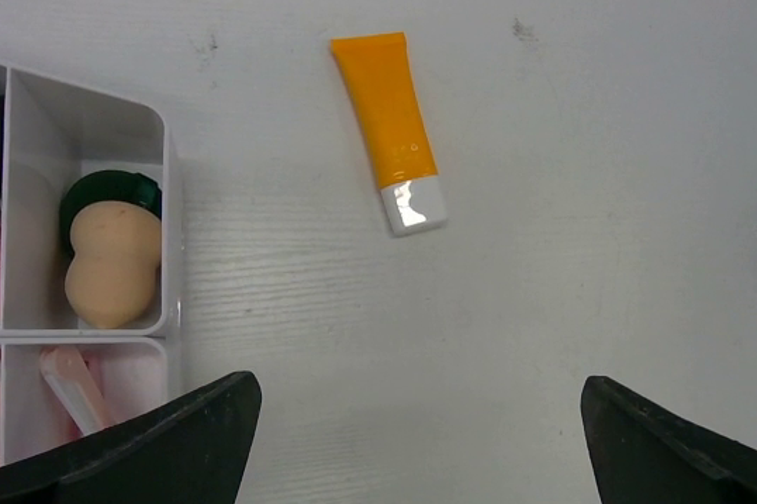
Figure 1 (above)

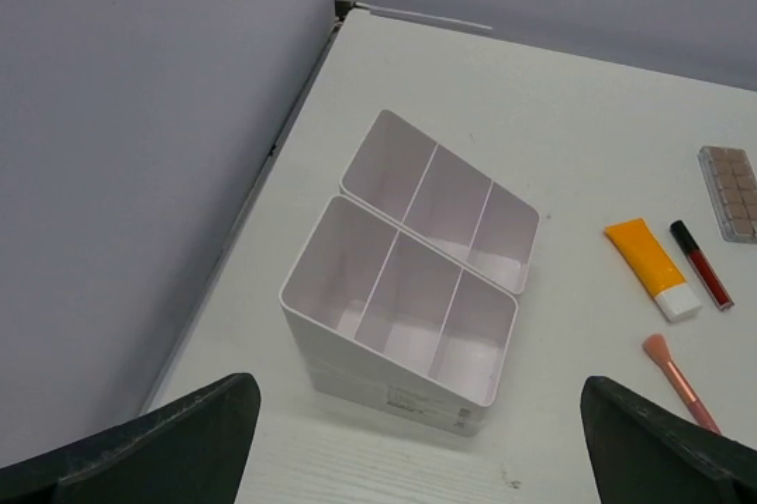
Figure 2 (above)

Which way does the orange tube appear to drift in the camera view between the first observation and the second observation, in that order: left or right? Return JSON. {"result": "right"}
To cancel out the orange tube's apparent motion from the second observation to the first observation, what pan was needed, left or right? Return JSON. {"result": "left"}
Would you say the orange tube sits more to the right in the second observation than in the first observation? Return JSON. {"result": "yes"}
